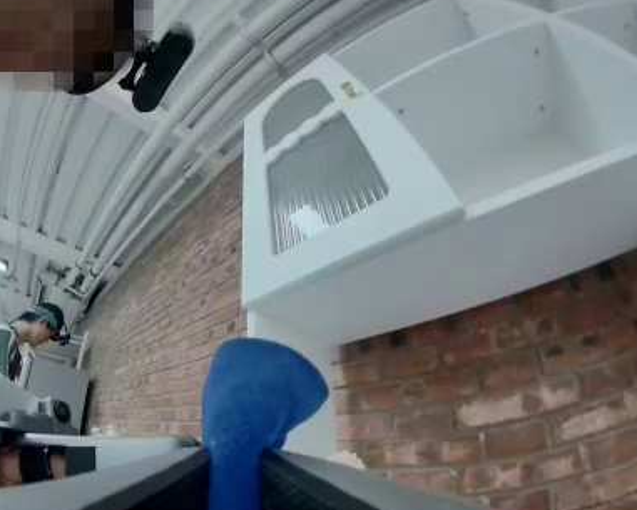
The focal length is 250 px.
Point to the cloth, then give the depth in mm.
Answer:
(249, 395), 95 mm

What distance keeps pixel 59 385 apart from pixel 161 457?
2.192 metres

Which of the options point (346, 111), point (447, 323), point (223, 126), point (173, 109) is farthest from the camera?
point (223, 126)

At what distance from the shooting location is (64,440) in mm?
60

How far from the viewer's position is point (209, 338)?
2.743 ft

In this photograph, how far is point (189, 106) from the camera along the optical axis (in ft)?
3.786

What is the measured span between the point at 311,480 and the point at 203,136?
5.126 ft

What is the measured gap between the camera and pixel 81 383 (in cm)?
118.6

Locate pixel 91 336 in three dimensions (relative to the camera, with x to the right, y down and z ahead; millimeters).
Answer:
(-2397, 776, 1862)

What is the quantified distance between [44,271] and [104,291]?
3.229 ft

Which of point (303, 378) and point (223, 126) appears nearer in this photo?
point (303, 378)

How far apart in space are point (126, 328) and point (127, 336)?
0.114 metres

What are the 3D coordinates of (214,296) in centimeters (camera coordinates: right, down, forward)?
(-40.9, 15.8, 94.0)

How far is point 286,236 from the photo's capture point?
1.233ft

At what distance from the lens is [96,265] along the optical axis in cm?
173.3

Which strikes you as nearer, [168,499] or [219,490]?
[168,499]

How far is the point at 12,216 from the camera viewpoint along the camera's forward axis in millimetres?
1399

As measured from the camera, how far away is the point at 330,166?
1.331 feet
